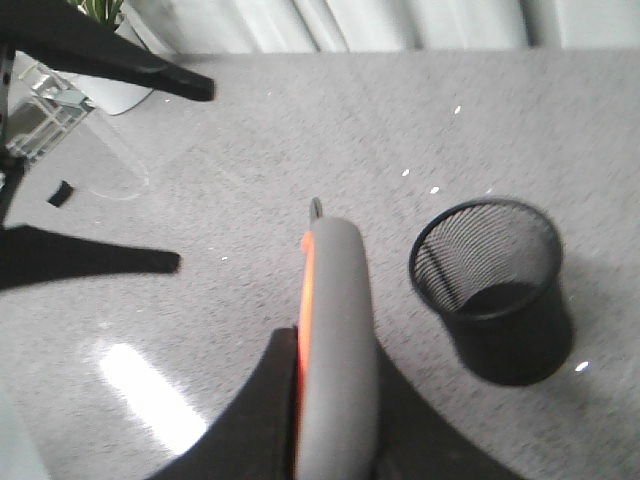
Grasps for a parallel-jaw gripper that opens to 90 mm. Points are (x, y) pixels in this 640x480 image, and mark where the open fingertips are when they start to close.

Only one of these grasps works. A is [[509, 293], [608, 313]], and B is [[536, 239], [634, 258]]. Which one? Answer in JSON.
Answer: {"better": "A", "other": "finger_hits_object"}

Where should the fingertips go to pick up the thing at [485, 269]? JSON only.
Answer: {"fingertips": [[511, 286], [609, 315]]}

